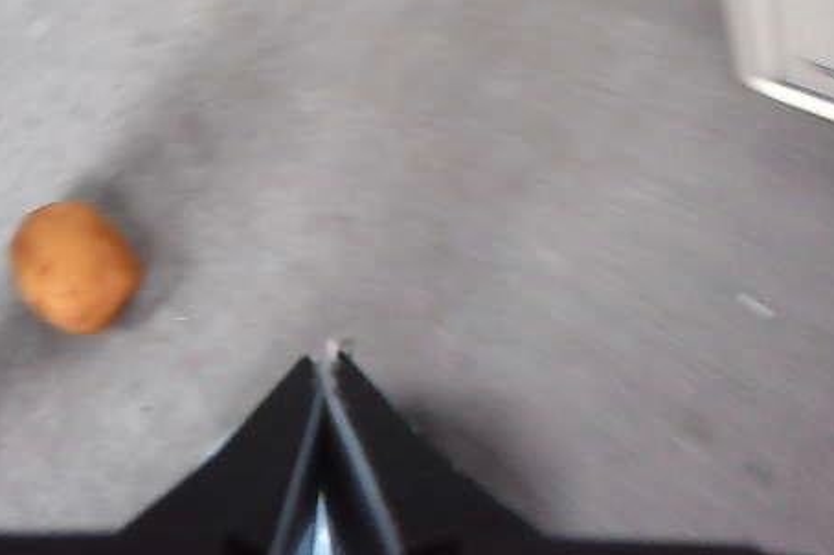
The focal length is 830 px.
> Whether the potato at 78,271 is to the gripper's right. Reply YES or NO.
NO
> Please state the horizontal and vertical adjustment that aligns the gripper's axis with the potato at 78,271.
Move the gripper 13.2 centimeters left and 11.3 centimeters down.
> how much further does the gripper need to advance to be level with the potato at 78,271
Looks like 28.1 centimeters.
